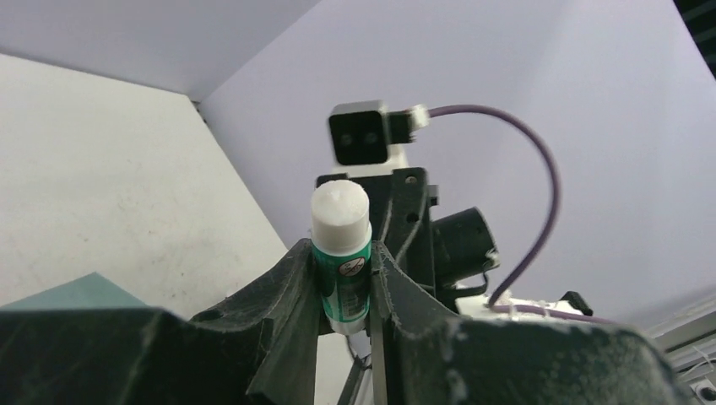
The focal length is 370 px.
Query: For my lab report, what is the width of the small white cap @ (x=339, y=200), in centimetres? Digits only.
Result: 1.6
Query: Estimate depth: the glue tube. Give it in centimetres. Digits only.
Result: 10.5
